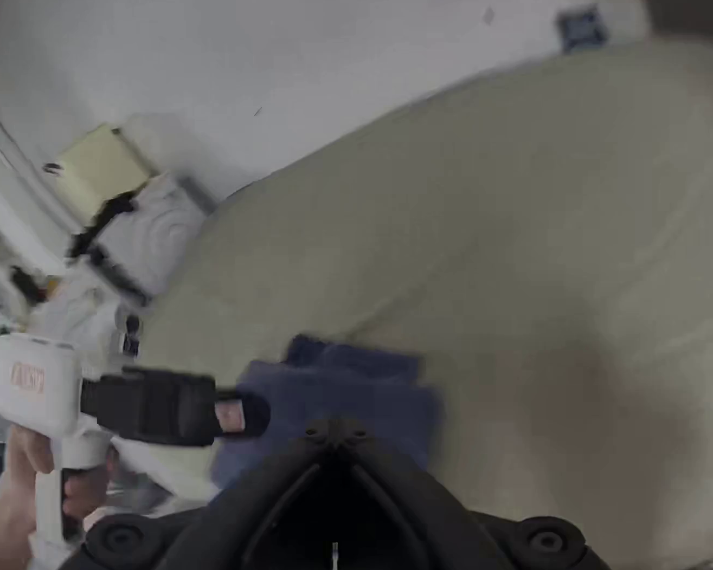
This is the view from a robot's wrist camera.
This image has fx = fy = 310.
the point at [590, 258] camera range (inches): 9
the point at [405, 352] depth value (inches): 11
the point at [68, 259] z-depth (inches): 48
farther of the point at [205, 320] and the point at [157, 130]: point at [157, 130]
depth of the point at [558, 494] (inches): 6
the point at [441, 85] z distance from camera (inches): 36
